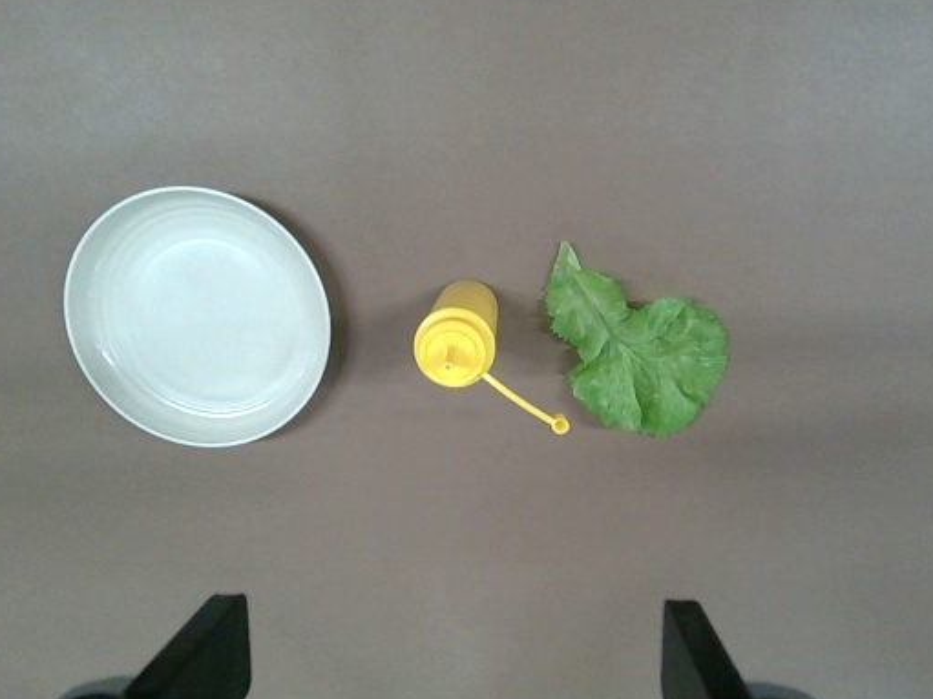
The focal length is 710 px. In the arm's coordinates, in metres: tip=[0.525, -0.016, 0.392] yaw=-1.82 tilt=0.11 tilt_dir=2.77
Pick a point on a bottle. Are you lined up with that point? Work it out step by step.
Bottle: pixel (457, 336)
Where the gripper would land: (490, 365)
Offset right in the picture ≈ -0.018 m
Offset up in the picture ≈ 0.019 m
Picture right, in the arm's axes = (cos(yaw), sin(yaw)) = (cos(-1.82), sin(-1.82)) = (-0.247, -0.969)
Picture up, in the arm's axes = (-sin(yaw), cos(yaw)) = (0.969, -0.247)
Move = offset right × picture right + offset up × picture up = -0.018 × (-0.247, -0.969) + 0.019 × (0.969, -0.247) = (0.023, 0.013) m
Goal = tip + move = (0.525, -0.016) + (0.023, 0.013) = (0.548, -0.003) m
Length of the move = √(0.023² + 0.013²) = 0.026 m
Lined up (within 0.02 m)? 0.026 ≥ 0.02, so no
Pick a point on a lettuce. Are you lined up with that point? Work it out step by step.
Lettuce: pixel (638, 347)
Where the gripper would land: (490, 365)
Offset right in the picture ≈ 0.108 m
Offset up in the picture ≈ -0.017 m (measured in the arm's xy plane; from this camera angle, the point appears above the landing spot)
Picture right, in the arm's axes = (cos(yaw), sin(yaw)) = (cos(-1.82), sin(-1.82)) = (-0.247, -0.969)
Picture up, in the arm's axes = (-sin(yaw), cos(yaw)) = (0.969, -0.247)
Move = offset right × picture right + offset up × picture up = 0.108 × (-0.247, -0.969) + (-0.017) × (0.969, -0.247) = (-0.043, -0.100) m
Goal = tip + move = (0.525, -0.016) + (-0.043, -0.100) = (0.482, -0.116) m
Length of the move = √((-0.043)² + (-0.100)²) = 0.109 m
Lined up (within 0.02 m)? 0.109 ≥ 0.02, so no
